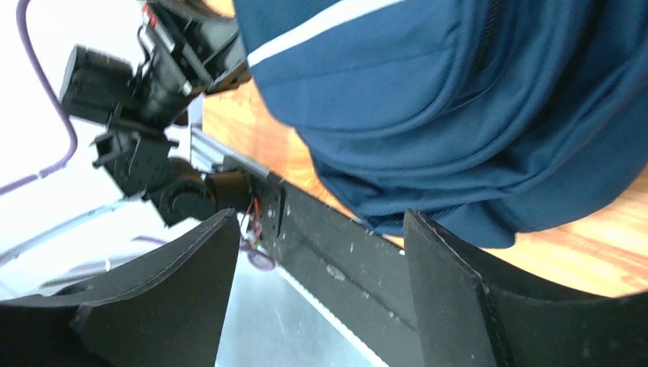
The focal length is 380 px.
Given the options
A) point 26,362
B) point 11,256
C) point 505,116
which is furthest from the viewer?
point 11,256

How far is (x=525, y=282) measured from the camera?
0.253ft

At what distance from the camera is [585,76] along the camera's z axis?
0.13 metres

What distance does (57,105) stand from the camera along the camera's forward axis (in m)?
0.36

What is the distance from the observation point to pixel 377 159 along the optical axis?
0.20 meters

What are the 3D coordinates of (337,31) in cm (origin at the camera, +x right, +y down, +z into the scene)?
(0.6, -7.3, 17.8)

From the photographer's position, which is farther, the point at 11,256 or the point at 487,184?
the point at 11,256

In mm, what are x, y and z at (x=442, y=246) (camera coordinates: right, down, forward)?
(31, 17, 102)

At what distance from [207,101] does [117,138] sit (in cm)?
32.7

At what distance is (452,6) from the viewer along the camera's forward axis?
0.13 m

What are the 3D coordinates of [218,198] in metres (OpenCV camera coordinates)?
(-0.145, 0.020, 0.518)

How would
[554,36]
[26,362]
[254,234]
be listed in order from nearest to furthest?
[26,362]
[554,36]
[254,234]

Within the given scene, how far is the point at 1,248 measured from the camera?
396mm

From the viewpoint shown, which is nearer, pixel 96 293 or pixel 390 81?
pixel 96 293

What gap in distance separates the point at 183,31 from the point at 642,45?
34.0 centimetres

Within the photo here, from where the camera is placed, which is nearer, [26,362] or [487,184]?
[26,362]

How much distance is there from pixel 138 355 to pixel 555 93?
0.516 feet

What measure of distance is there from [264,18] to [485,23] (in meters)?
0.14

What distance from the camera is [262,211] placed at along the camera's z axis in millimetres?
548

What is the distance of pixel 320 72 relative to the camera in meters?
0.20

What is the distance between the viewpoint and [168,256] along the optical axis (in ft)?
0.31

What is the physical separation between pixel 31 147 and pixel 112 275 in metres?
0.74

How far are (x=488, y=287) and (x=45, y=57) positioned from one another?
2.553 feet
